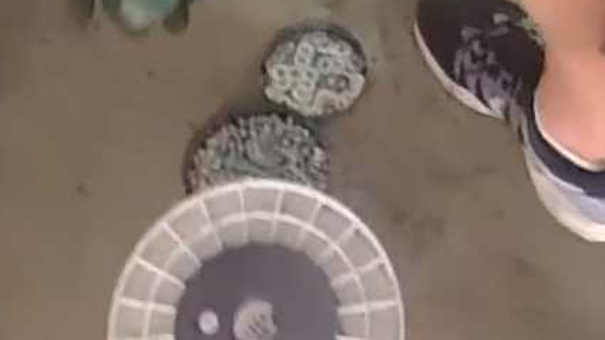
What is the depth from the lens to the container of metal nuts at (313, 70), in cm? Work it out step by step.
Opposite edges: (259, 69), (368, 69)
Physical size across the line of sight ≈ 11.2 cm
Size in pixels = 368 - 259 = 109 px
Focal length ≈ 890 px
Depth = focal length * physical size / size in pixels = 890 * 11.2 / 109 = 91.4 cm
